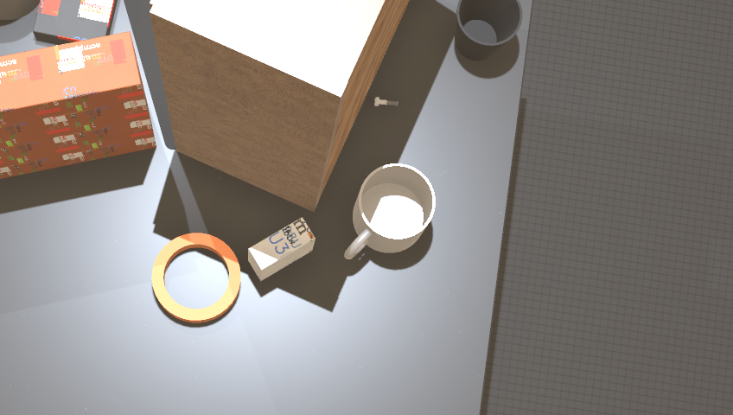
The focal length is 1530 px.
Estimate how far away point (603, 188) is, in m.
2.716
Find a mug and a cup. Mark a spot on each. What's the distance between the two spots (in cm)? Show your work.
Mug: at (391, 209), depth ≈ 183.0 cm
Cup: at (486, 26), depth ≈ 188.3 cm
Gap across the image ≈ 25.4 cm
Depth gap = 188.3 − 183.0 = 5.3 cm
Total distance = √(gap across the image² + depth gap²) = √(25.4² + 5.3²) = 25.9 cm
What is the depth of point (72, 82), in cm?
154.6
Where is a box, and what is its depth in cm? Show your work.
Location: (281, 249)
Opposite edges: (251, 266), (310, 231)
Size in the image = √((310 − 251)² + (266 − 231)²) = 69 px
True size ≈ 8.0 cm
Depth = focal length × true size ÷ size in the image = 1530 × 8.0 ÷ 69 = 177.4 cm
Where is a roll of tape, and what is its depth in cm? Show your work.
Location: (185, 245)
Opposite edges: (176, 237), (216, 317)
Size in the image = √((216 − 176)² + (317 − 237)²) = 89 px
True size ≈ 10.4 cm
Depth = focal length × true size ÷ size in the image = 1530 × 10.4 ÷ 89 = 178.8 cm
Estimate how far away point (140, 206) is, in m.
1.811
